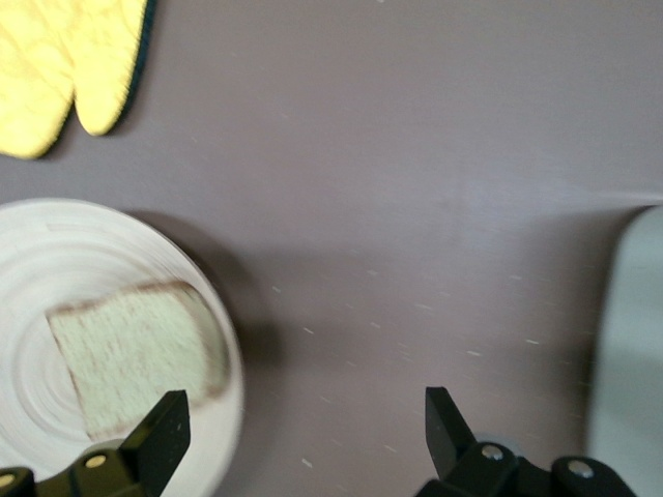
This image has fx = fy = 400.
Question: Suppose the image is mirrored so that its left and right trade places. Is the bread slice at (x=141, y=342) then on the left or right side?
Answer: Right

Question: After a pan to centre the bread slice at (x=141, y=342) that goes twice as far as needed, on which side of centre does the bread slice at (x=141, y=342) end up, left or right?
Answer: Right

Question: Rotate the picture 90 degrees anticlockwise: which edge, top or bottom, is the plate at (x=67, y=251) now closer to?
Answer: Bottom

